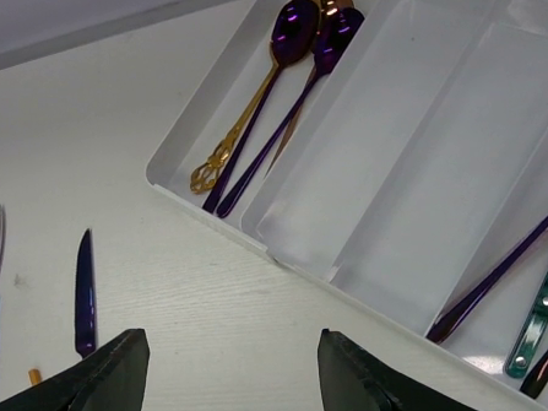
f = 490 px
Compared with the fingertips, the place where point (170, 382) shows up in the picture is lower.
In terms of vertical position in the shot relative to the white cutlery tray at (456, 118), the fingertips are further down.
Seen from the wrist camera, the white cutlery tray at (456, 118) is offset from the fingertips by 17.8 centimetres right.
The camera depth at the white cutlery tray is 38.1 centimetres.
